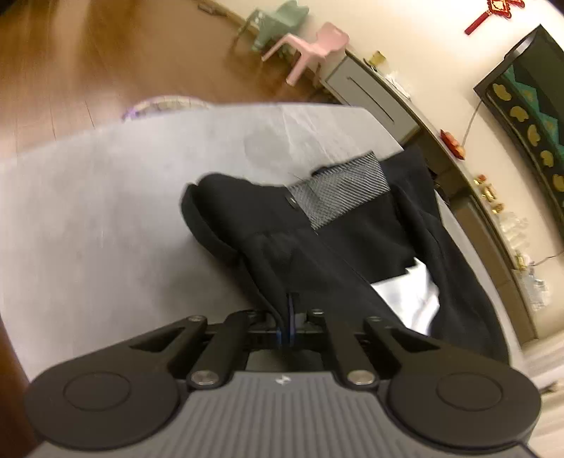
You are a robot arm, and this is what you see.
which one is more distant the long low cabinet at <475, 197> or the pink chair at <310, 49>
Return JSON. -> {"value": "pink chair"}
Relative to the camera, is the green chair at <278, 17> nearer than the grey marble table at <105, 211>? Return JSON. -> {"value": false}
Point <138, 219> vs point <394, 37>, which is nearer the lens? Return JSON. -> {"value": "point <138, 219>"}
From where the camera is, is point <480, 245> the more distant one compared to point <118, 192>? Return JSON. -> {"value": true}
